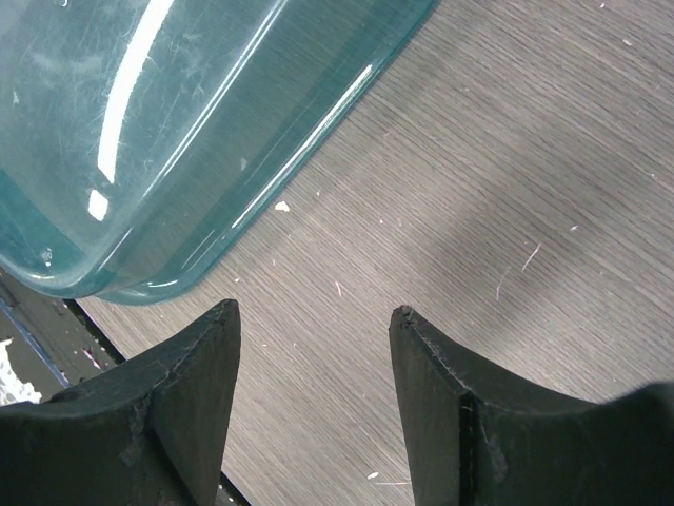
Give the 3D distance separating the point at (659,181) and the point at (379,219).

roughly 0.141 m

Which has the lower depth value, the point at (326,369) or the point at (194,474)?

the point at (194,474)

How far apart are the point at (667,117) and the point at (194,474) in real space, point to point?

roughly 0.250 m

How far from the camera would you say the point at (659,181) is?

roughly 0.222 m

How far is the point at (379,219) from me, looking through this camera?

roughly 0.276 m

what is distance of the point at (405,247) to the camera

roughly 0.272 m

